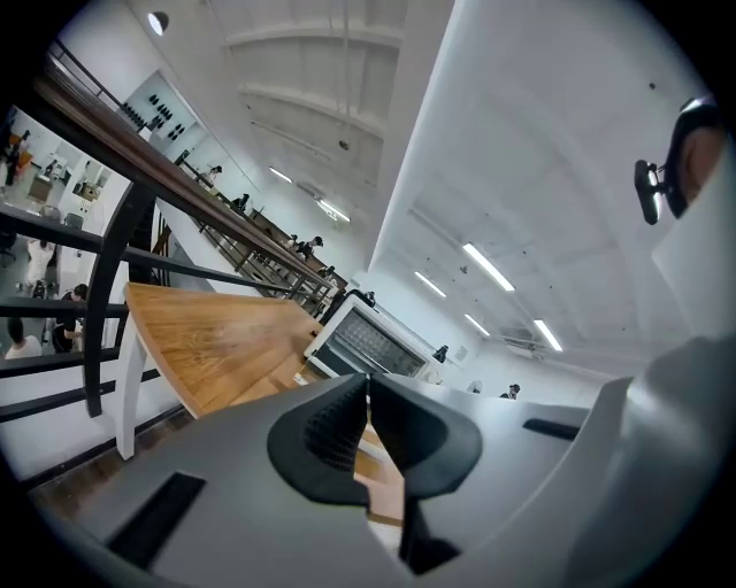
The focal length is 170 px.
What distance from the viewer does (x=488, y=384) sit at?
4432 mm

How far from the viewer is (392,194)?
1661 mm

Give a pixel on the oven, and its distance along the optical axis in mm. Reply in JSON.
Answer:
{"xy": [365, 343], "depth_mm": 541}

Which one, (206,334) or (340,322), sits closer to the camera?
(206,334)

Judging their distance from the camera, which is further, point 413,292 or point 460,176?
point 413,292

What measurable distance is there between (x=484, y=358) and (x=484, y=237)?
4.46 metres

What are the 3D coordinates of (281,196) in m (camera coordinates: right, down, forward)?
(-2.761, -3.109, 5.099)

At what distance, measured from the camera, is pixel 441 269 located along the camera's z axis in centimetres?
490.1

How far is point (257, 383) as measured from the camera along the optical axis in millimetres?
285

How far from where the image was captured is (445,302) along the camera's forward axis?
5.52m

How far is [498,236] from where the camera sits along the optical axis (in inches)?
101.62

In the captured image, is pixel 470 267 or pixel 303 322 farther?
pixel 470 267

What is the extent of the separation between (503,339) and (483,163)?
5007mm

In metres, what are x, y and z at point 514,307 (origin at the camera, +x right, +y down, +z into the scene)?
(3.625, 0.422, 3.420)

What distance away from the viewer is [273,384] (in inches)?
12.47

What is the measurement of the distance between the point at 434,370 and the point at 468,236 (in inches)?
138.00

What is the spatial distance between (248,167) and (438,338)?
840.7 cm

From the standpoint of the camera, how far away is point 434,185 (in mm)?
2652
